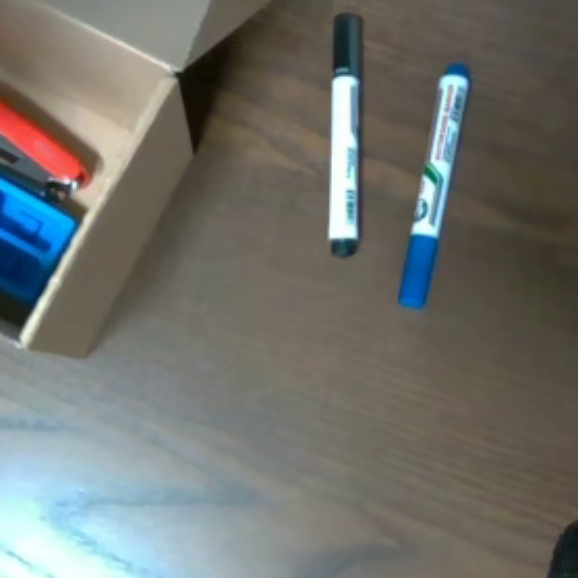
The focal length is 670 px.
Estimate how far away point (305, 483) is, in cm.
36.6
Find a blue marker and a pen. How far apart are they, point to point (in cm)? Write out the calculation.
Blue marker: pixel (454, 83), depth ≈ 37.1 cm
Pen: pixel (344, 158), depth ≈ 36.8 cm
Offset in the image plane ≈ 7.5 cm
Depth offset = 37.1 - 36.8 = 0.3 cm
Distance = √(offset in the image plane² + depth offset²) = √(7.5² + 0.3²) = 7.5 cm
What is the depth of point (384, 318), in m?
0.373
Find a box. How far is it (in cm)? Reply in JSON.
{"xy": [73, 32], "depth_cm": 30.0}
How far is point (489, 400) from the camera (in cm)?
36.7
